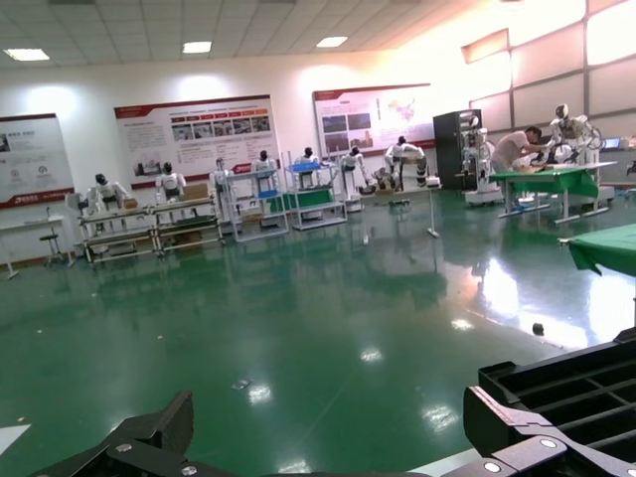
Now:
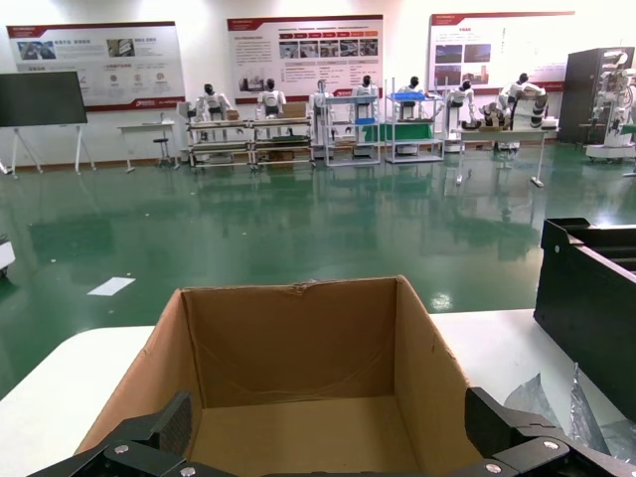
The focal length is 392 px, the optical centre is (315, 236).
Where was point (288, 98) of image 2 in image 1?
[188, 179]
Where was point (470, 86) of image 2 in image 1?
[359, 151]
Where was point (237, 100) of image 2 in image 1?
[133, 186]
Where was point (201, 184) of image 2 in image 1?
[102, 279]
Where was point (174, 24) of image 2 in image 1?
[55, 116]
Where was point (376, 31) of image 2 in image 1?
[265, 109]
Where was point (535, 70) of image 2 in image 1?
[409, 131]
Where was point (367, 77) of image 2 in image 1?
[263, 151]
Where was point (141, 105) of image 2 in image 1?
[21, 202]
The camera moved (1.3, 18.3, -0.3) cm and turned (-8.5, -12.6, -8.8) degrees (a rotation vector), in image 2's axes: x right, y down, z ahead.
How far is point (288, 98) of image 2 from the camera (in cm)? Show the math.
Same point in image 1: (188, 179)
Lens distortion: small
With the camera's turn undone = (188, 179) rotated by (8.5, 12.6, 8.8) degrees = (290, 109)
Shift in y = 109 - 98 = 11 px
Pixels from centre = 109 - 236 = -127 px
Depth = (focal length * move down - pixels from centre * move ahead) / shift = (392 * 18.3 - (-127) * (-0.3)) / 11 = (7173.6 - 38.1) / 11 = 7135.5 / 11 = 648.7 cm
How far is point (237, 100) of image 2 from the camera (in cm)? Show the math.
Same point in image 1: (133, 186)
Lens distortion: small
With the camera's turn undone = (133, 186) rotated by (8.5, 12.6, 8.8) degrees = (239, 111)
Shift in y = 111 - 100 = 11 px
Pixels from centre = 111 - 236 = -125 px
Depth = (focal length * move down - pixels from centre * move ahead) / shift = (392 * 18.3 - (-125) * (-0.3)) / 11 = (7173.6 - 37.5) / 11 = 7136.1 / 11 = 648.7 cm
